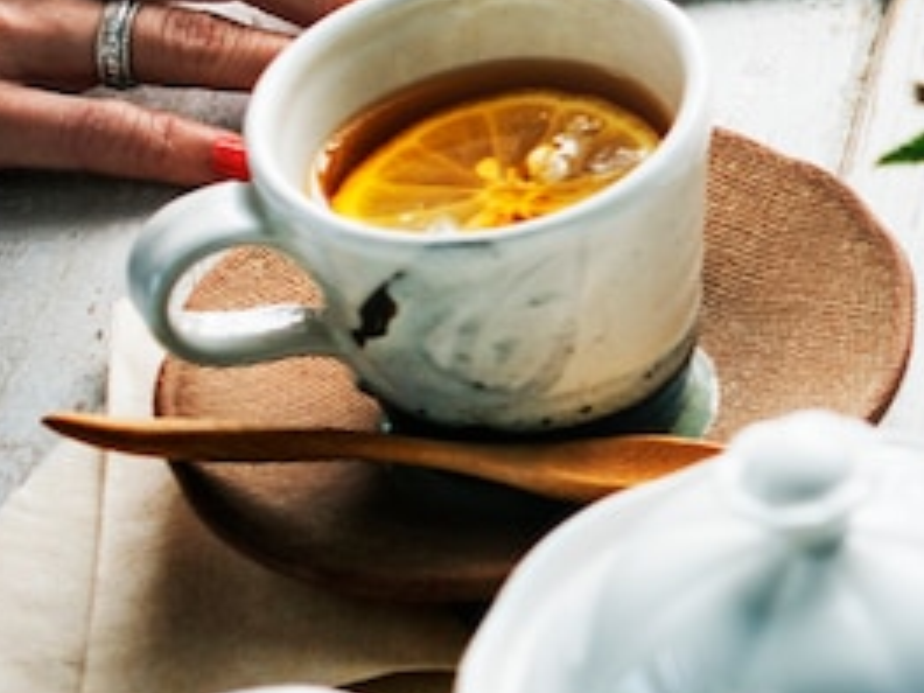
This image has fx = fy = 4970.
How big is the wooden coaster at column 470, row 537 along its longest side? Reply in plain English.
Best guess, 15.1 centimetres.

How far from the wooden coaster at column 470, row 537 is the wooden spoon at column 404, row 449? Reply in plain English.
2.5 centimetres or so.

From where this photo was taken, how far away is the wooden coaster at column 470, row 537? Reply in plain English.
96.5 centimetres or so.

